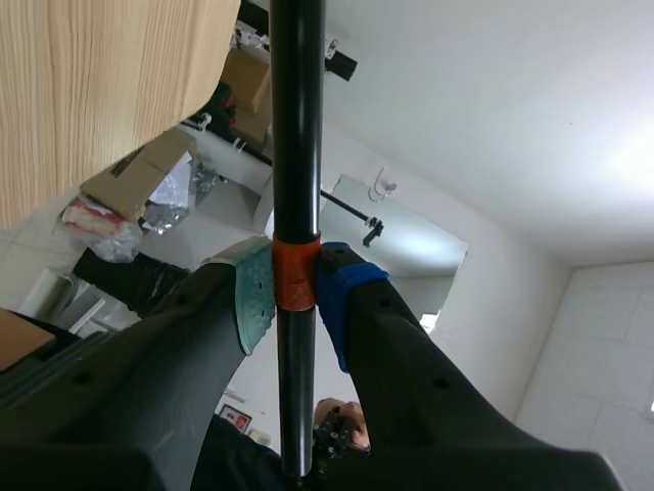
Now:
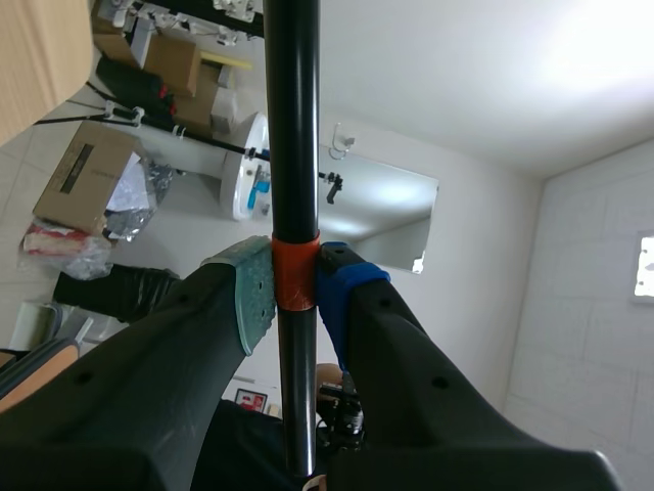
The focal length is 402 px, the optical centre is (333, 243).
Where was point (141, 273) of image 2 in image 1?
[162, 268]
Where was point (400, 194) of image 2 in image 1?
[428, 249]
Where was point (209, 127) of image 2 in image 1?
[262, 143]
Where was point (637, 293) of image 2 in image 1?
[652, 409]
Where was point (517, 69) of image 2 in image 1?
[573, 158]
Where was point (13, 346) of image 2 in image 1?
[24, 310]
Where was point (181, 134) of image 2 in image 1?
[240, 147]
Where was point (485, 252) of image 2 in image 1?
[500, 326]
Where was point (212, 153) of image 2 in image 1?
[258, 169]
